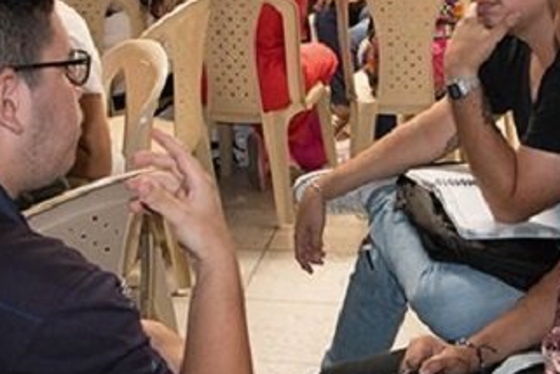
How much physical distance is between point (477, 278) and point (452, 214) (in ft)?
0.45

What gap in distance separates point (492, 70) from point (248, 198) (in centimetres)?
190

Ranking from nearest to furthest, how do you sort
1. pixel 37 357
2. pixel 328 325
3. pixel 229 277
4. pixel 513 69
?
pixel 37 357 → pixel 229 277 → pixel 513 69 → pixel 328 325

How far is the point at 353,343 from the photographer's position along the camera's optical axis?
2.14 metres

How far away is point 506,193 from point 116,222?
2.47 ft

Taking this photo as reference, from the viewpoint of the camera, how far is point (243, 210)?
12.3 ft

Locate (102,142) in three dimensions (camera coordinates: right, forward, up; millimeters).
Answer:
(-444, 2396, 112)

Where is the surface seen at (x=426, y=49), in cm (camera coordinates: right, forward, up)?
(57, 359, 53)

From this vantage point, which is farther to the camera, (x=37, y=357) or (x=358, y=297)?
(x=358, y=297)

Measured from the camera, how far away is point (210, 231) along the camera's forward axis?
1266 mm

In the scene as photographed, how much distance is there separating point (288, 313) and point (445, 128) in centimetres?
104

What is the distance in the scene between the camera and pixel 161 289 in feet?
8.45

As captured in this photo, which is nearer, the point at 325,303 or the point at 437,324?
the point at 437,324

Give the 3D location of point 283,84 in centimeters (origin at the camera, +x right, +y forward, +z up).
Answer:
(2, 354, 39)

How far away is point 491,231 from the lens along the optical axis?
180 cm

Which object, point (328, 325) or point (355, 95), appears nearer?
point (328, 325)

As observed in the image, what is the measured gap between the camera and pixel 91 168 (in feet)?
7.93

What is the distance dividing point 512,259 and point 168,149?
0.77 metres

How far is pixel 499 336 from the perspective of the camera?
1.64m

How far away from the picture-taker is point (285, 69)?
11.5ft

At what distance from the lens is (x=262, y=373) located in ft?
8.64

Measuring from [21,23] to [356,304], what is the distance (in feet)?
3.73

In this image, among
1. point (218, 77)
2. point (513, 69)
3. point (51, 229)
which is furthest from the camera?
point (218, 77)
